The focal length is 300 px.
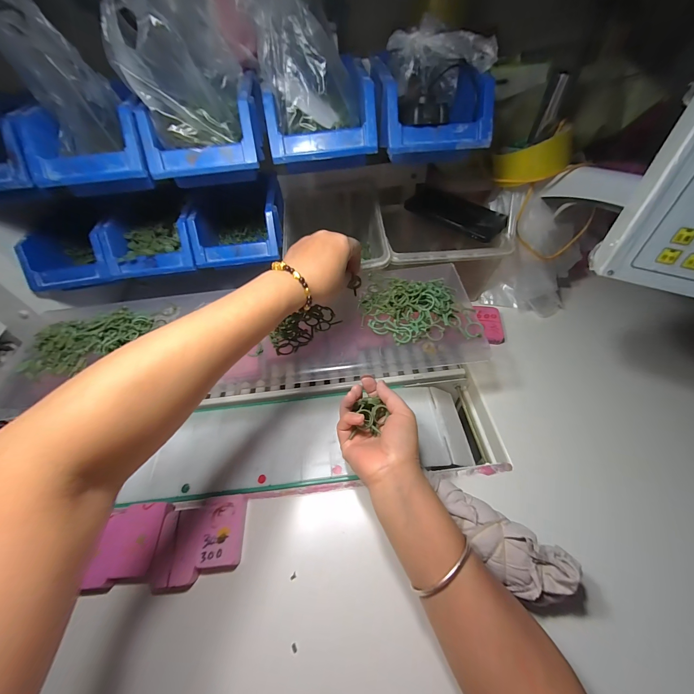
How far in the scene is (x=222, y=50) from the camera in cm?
33.6

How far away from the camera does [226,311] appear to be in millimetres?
244

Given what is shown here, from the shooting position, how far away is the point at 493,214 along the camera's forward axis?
19.46 inches

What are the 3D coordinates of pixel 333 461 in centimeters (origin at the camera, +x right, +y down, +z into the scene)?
(-1.8, 14.8, 38.0)

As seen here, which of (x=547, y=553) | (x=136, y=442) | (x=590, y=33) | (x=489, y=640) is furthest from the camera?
(x=590, y=33)

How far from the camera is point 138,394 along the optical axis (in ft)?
0.611

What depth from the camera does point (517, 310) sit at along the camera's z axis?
532mm

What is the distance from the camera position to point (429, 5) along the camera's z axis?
49.1 centimetres

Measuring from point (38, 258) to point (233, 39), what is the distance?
1.372 feet

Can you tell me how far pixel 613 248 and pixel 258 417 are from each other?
44.4cm

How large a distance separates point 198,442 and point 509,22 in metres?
0.886

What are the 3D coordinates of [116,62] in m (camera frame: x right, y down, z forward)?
(-0.233, -0.287, 0.299)

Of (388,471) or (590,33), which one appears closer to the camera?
(388,471)

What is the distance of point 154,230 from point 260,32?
299 millimetres

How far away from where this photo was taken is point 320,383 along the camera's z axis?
46.8cm

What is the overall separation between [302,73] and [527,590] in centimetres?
55.5

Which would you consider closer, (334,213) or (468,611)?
(468,611)

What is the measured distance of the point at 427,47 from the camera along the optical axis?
1.140ft

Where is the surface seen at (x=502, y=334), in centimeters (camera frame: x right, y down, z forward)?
(25.5, -2.0, 48.4)

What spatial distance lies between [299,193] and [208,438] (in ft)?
1.390

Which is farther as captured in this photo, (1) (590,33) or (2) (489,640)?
(1) (590,33)

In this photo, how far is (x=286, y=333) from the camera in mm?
382

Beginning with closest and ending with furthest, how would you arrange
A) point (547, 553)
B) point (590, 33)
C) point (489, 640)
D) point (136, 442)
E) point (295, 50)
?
point (136, 442)
point (489, 640)
point (547, 553)
point (295, 50)
point (590, 33)
